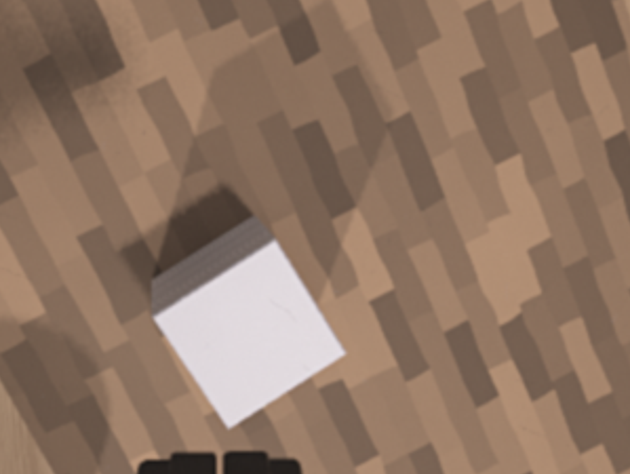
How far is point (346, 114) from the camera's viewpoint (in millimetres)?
336

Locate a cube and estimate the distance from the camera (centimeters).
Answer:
(243, 321), 28.4 centimeters

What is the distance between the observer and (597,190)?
37.3 cm

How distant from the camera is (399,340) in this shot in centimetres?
36.4

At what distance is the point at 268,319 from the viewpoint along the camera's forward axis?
286 millimetres

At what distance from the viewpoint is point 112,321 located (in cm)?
32.9
